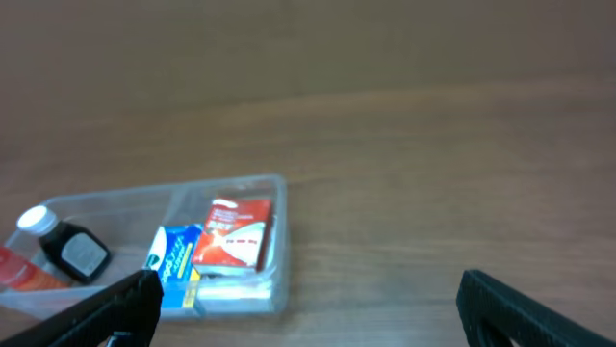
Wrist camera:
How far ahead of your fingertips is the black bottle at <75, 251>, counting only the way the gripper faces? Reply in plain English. Measured along the approach axis, the fingertips are short of the black bottle at <75, 251> by 23.3 centimetres.
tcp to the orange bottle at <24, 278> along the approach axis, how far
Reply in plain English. The remaining forward travel before the fingers are even with the orange bottle at <24, 278> is 18.2 centimetres.
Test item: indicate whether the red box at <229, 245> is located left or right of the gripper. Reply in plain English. In this image, the red box at <229, 245> sits on the gripper's left.
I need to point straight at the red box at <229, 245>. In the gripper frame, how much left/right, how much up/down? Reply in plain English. The in-plane displacement from the gripper axis to the red box at <229, 245> amounts to 8.1 centimetres to the left and 13.5 centimetres down.
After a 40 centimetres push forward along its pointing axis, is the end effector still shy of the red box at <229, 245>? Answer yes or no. no
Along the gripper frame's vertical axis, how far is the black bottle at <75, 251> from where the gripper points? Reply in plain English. The up/down move of the end effector in its own frame that lines it up with the black bottle at <75, 251> is 17.6 centimetres down.
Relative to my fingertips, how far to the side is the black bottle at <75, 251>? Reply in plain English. The lateral offset of the black bottle at <75, 251> from the gripper fingertips is 28.5 centimetres to the left.
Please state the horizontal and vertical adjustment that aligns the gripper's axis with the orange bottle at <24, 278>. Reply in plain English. Aligning the claw with the orange bottle at <24, 278> in gripper coordinates takes 30.4 centimetres to the left and 17.1 centimetres down.
